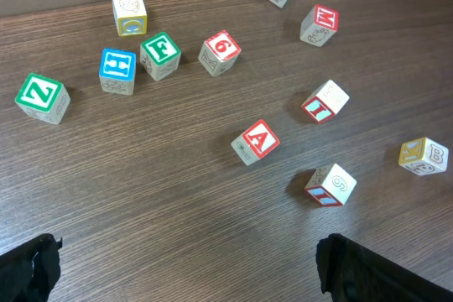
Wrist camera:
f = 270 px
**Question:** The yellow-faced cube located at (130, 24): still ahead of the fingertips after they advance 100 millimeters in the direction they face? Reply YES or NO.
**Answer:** YES

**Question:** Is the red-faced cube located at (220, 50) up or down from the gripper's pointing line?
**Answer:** up

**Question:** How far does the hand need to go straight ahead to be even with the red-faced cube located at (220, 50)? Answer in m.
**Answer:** about 0.218 meters

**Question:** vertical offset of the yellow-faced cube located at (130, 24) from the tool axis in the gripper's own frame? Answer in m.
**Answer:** up 0.067 meters

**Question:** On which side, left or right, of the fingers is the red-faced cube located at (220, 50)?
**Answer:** right

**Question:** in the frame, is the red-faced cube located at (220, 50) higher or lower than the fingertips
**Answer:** higher

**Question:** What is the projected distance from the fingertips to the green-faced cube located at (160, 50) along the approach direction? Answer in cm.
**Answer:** about 20.3 centimeters

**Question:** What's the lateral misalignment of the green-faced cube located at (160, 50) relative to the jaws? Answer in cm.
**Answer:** left 3.1 centimeters

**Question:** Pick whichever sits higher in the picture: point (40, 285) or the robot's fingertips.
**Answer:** the robot's fingertips

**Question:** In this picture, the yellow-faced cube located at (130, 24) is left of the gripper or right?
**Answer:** left

